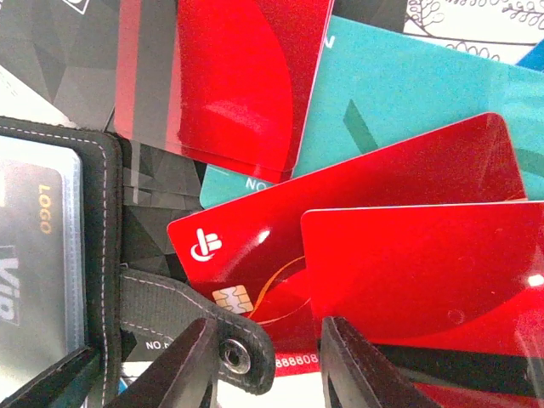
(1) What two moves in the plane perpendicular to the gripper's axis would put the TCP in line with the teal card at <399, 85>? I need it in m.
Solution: 0.026 m to the right / 0.062 m up.
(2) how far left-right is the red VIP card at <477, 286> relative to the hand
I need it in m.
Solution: 0.045 m to the right.
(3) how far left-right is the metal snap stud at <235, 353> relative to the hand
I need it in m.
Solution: 0.011 m to the left.
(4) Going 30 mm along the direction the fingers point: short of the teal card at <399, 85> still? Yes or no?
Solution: No.
